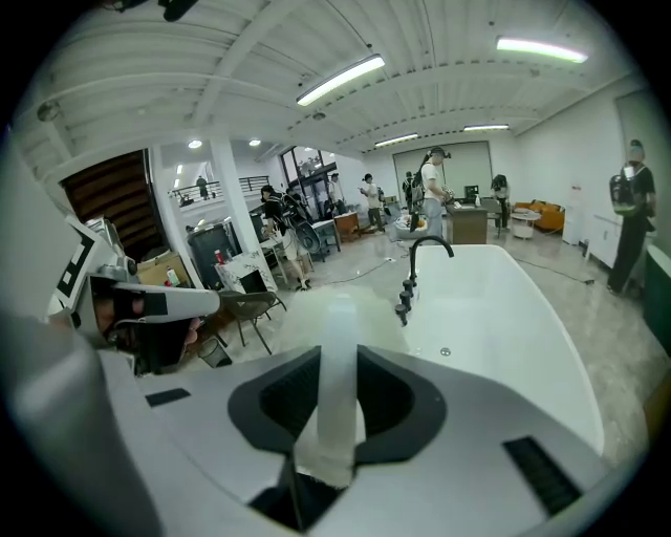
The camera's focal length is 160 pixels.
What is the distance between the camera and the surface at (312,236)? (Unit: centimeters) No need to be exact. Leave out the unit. 220
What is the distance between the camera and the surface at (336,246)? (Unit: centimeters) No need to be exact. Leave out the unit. 414
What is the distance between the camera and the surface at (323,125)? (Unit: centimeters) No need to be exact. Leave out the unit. 270
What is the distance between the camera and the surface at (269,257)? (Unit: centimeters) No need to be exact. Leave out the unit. 273
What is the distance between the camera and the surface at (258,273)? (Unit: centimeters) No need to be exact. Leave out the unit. 183
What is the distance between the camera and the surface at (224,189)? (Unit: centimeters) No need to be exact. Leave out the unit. 180
